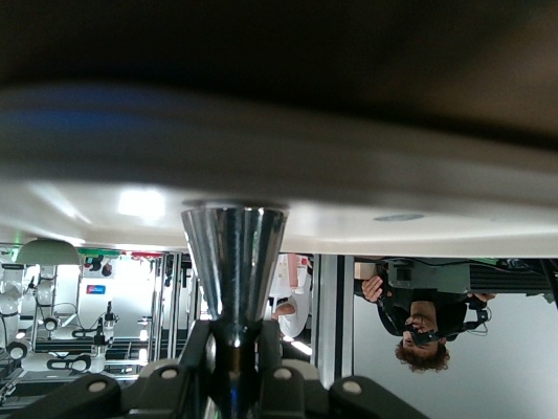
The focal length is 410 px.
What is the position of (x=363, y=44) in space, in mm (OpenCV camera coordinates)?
(13, -25, 61)

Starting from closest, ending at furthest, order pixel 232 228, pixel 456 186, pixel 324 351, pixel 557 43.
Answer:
pixel 557 43 < pixel 456 186 < pixel 232 228 < pixel 324 351

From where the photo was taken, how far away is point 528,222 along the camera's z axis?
108 mm

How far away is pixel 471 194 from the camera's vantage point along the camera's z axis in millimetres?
88

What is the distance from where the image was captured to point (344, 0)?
0.178 ft

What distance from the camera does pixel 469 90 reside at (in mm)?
71

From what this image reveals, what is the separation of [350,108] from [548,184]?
47 mm

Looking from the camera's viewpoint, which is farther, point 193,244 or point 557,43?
point 193,244

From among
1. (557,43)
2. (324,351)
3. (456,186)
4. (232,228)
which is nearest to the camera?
(557,43)

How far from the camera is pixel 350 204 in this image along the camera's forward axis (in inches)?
3.62

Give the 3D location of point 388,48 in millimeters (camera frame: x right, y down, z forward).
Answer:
(17, -25, 62)

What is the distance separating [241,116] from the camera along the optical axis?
6.6cm

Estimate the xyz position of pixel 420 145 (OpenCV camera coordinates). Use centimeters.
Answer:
(2.6, -1.2, 7.6)

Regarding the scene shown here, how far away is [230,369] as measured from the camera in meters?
0.133

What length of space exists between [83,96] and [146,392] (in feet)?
0.267

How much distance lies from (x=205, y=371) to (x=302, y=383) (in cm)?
4.0

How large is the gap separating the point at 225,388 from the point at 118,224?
105mm

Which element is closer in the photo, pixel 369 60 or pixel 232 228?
pixel 369 60

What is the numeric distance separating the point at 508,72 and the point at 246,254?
0.087 meters

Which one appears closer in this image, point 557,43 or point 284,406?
point 557,43

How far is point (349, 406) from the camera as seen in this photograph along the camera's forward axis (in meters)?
0.105

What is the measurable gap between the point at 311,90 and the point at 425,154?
0.024m

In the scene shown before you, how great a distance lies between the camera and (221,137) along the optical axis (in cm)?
6.6
